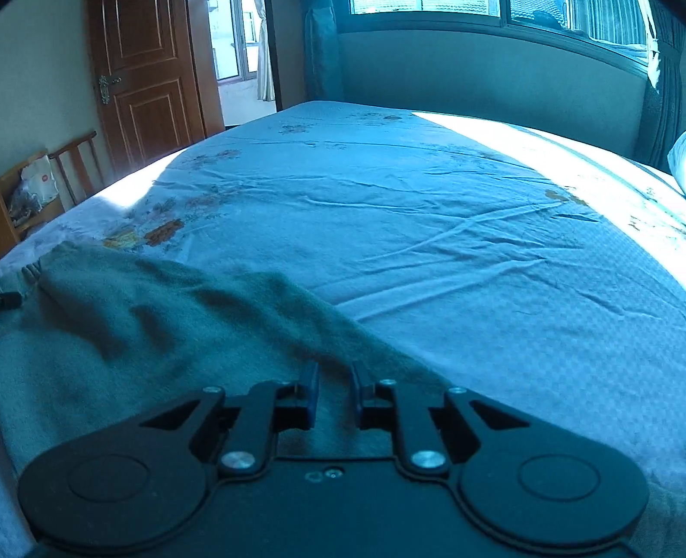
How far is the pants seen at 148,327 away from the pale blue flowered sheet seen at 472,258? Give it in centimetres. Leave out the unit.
27

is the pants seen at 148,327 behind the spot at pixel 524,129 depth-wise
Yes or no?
No.

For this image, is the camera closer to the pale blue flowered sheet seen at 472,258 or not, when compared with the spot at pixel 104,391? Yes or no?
No.

